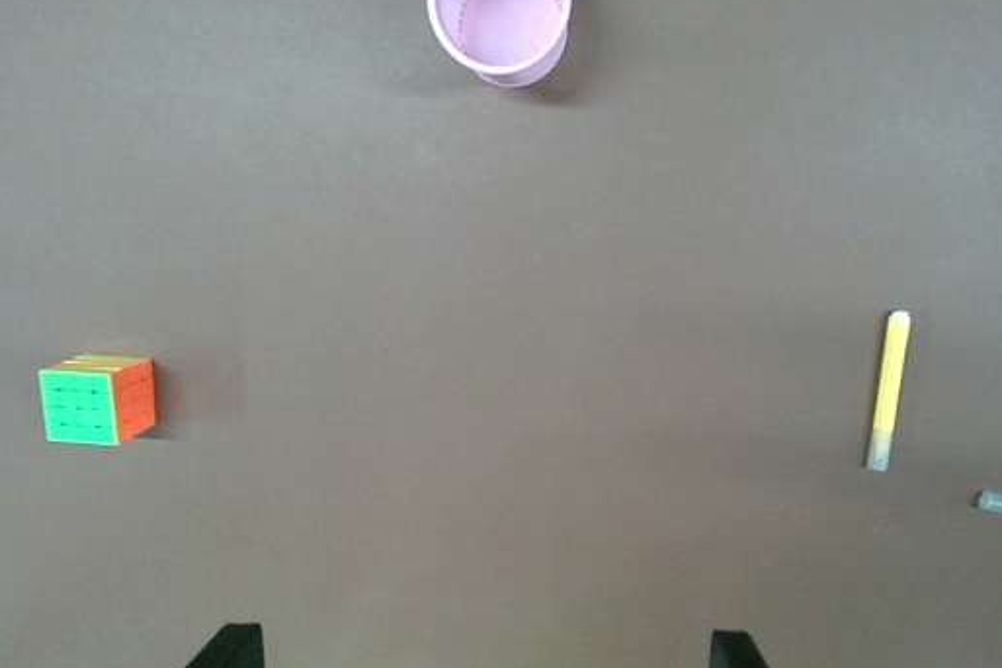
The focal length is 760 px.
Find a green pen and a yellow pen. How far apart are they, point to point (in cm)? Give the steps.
Green pen: pixel (991, 501), depth ≈ 62.6 cm
Yellow pen: pixel (901, 321), depth ≈ 58.9 cm
Difference across the image ≈ 17.4 cm
Depth difference = 62.6 - 58.9 = 3.7 cm
Straight-line distance = sqrt(difference across the image^2 + depth difference^2) = sqrt(17.4^2 + 3.7^2) = 17.8 cm
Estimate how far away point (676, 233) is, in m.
0.591
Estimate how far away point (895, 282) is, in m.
0.591
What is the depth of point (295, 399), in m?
0.647
